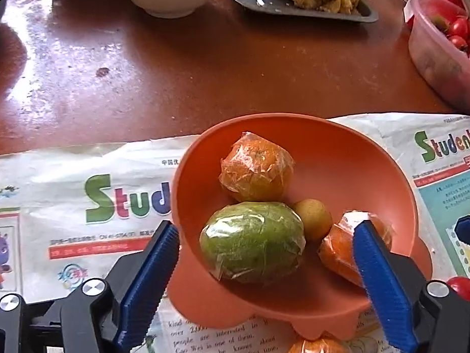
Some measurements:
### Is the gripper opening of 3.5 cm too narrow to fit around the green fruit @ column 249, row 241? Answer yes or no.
yes

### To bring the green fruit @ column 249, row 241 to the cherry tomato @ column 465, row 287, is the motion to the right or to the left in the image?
right

